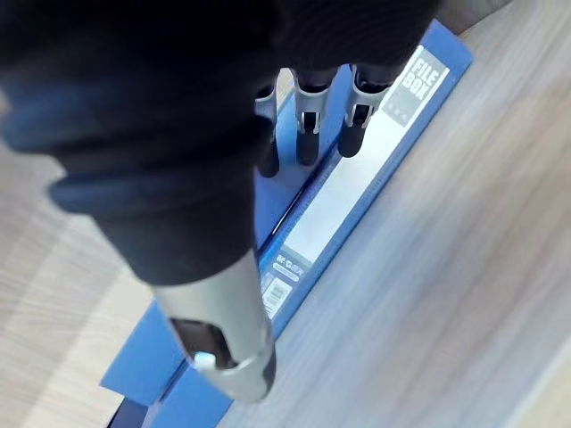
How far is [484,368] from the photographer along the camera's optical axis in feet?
0.207

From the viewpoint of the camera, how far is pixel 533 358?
2.18 inches

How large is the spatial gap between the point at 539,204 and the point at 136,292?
419mm

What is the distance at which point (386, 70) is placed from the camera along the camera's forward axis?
0.321ft

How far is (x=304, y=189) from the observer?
0.169 metres

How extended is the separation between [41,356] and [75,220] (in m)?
0.203

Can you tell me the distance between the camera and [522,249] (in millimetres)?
71

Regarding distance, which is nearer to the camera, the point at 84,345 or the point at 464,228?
the point at 464,228

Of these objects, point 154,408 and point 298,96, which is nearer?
point 298,96

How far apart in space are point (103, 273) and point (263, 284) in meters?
0.297

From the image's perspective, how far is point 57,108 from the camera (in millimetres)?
40

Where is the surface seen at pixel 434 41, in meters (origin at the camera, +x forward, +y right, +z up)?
(0.158, 0.093, 0.108)

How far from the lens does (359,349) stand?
0.345 feet

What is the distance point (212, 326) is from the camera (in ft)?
0.215

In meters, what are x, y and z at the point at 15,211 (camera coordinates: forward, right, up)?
(0.337, -0.328, 0.016)

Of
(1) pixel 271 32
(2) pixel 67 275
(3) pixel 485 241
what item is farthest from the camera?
(2) pixel 67 275

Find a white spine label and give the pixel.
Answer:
(358,179)
